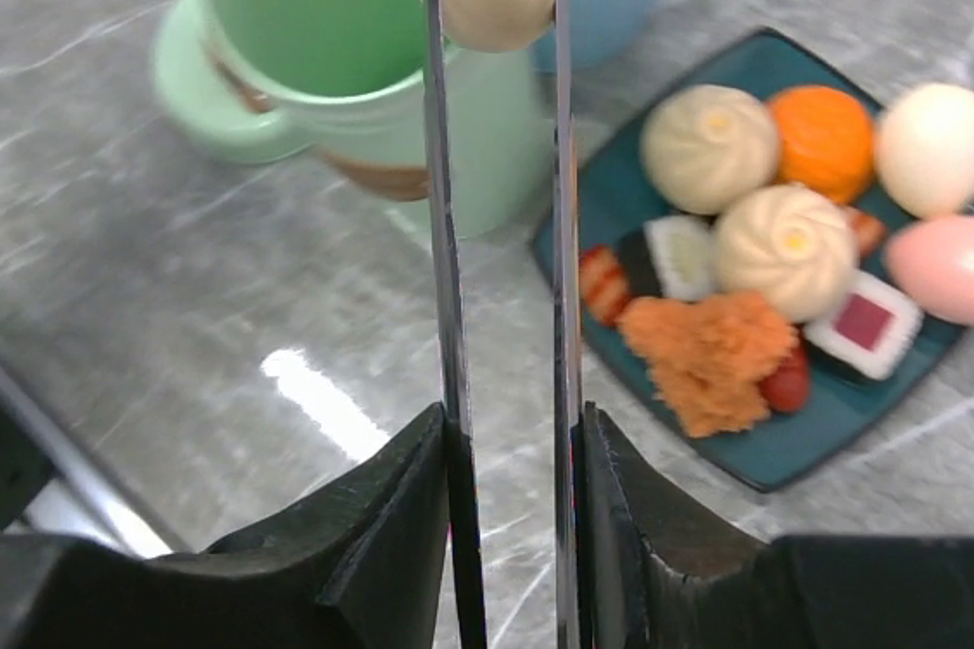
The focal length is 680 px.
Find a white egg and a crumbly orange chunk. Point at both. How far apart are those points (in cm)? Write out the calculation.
White egg: at (936, 147), depth ≈ 29.1 cm
Crumbly orange chunk: at (712, 359), depth ≈ 27.1 cm
Difference across the image ≈ 13.8 cm
Depth difference = 29.1 − 27.1 = 2.0 cm
Distance = √(difference across the image² + depth difference²) = √(13.8² + 2.0²) = 13.9 cm
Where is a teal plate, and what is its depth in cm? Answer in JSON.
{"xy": [788, 453], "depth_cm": 31.4}
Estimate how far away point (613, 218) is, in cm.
33.6
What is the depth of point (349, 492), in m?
0.095
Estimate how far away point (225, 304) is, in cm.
36.9
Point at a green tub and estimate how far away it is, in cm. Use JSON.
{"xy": [347, 31], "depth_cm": 31.2}
